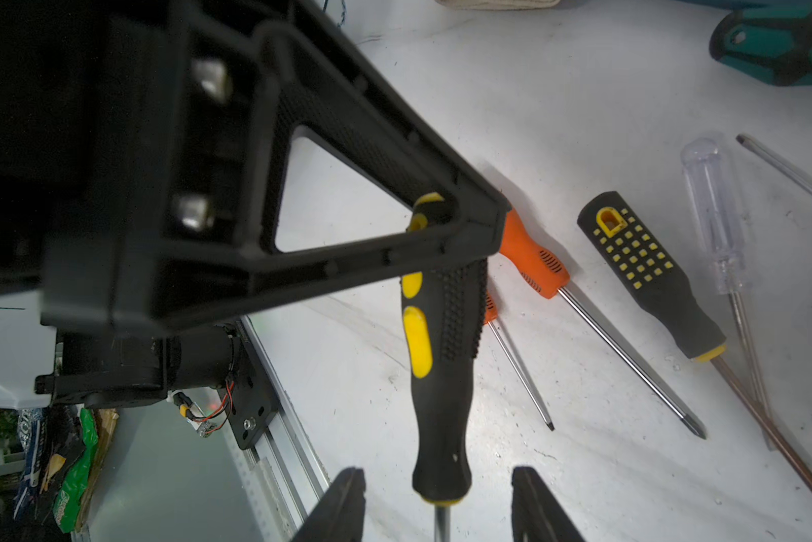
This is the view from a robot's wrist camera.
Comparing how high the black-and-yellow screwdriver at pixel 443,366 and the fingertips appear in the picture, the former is higher.
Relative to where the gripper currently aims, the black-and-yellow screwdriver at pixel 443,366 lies 0.1 cm right and 2.6 cm up.
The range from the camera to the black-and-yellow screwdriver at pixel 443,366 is 9.8 cm.
